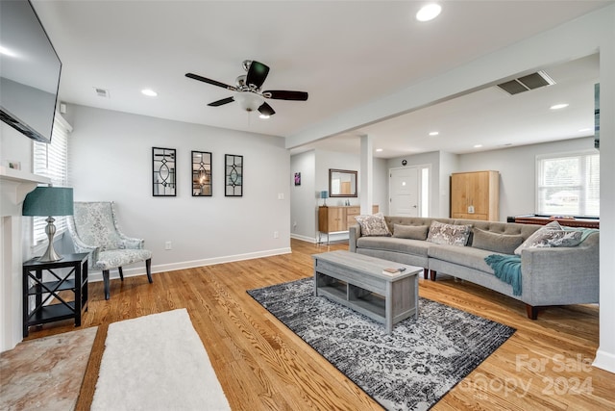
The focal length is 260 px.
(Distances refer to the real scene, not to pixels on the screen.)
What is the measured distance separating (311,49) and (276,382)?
252cm

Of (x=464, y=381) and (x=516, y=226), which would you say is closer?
(x=464, y=381)

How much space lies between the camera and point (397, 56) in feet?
7.70

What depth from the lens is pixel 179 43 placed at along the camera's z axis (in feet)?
7.06

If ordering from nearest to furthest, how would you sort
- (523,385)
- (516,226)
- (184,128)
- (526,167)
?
(523,385) < (516,226) < (184,128) < (526,167)

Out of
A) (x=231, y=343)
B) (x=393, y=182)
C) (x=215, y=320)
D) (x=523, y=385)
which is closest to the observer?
(x=523, y=385)

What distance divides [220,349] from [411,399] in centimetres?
133

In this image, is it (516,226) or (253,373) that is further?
(516,226)

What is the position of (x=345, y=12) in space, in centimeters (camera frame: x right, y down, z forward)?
(26, -133, 180)

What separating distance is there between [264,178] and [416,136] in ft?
10.3

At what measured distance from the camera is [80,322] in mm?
2328

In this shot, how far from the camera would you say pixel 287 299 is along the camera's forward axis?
288cm

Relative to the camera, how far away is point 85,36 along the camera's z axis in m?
2.05

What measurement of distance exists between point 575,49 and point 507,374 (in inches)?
90.0

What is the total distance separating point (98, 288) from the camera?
10.9ft

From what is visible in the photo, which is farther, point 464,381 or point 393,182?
point 393,182

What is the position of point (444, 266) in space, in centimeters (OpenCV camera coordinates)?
(177, 78, 338)

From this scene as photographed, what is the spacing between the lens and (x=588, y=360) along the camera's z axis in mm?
1804

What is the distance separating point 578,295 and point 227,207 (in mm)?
4556

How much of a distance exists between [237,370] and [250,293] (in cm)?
140

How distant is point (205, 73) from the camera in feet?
8.68

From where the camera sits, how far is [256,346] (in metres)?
2.02

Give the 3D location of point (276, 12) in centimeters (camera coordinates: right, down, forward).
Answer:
(-22, -133, 181)
